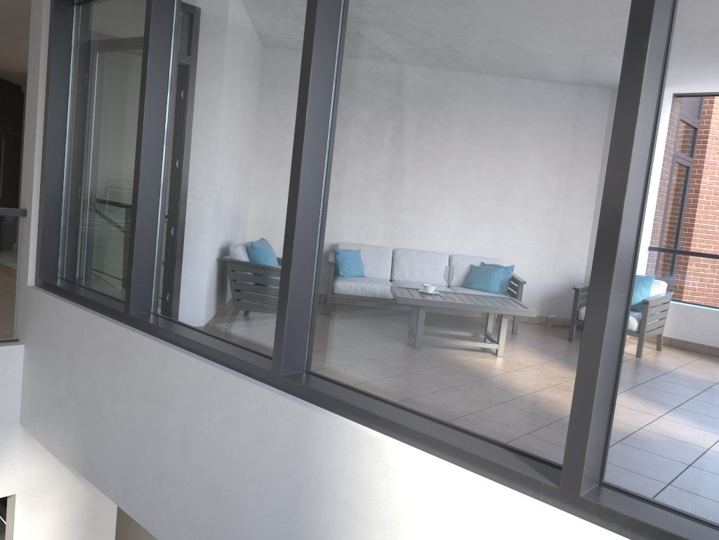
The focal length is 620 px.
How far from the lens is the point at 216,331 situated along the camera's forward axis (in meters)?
2.99

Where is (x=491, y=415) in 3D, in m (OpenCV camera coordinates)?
(0.42, 0.46, 1.99)

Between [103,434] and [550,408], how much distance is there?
8.40ft

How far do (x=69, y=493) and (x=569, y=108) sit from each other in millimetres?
4411

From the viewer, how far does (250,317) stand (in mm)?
2816

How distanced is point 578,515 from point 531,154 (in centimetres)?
104

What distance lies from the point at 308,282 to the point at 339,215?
1.00 feet

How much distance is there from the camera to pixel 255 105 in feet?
9.15

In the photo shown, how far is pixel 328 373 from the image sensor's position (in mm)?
2481

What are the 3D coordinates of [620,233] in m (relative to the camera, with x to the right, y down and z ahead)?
(0.67, -0.09, 1.60)

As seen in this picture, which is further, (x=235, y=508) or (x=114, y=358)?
(x=114, y=358)

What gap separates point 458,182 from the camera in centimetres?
207

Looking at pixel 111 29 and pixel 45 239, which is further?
pixel 45 239

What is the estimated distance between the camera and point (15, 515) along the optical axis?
430 cm

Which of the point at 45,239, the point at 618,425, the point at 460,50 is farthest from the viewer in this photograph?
the point at 45,239

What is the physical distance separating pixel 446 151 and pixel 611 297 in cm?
77

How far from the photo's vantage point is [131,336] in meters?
3.20

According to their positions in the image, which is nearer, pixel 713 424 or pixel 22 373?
pixel 713 424

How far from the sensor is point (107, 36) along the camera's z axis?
3736 mm

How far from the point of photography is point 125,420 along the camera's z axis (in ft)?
10.7

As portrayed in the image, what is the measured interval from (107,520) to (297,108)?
12.8 feet

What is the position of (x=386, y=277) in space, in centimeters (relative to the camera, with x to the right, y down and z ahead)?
(10, 3, 228)

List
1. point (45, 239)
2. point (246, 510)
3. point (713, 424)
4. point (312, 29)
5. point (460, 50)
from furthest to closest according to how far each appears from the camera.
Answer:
1. point (45, 239)
2. point (246, 510)
3. point (312, 29)
4. point (460, 50)
5. point (713, 424)
